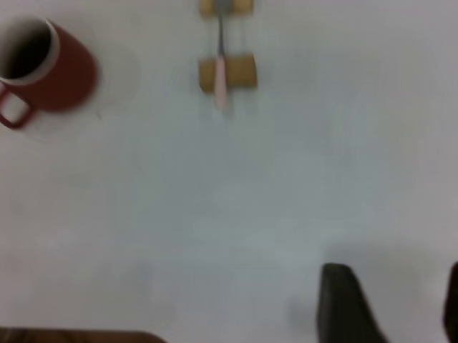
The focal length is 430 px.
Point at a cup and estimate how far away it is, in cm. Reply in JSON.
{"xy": [48, 69], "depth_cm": 44.0}
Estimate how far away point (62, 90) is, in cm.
47.0
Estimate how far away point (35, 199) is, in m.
0.498
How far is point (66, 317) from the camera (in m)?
0.462
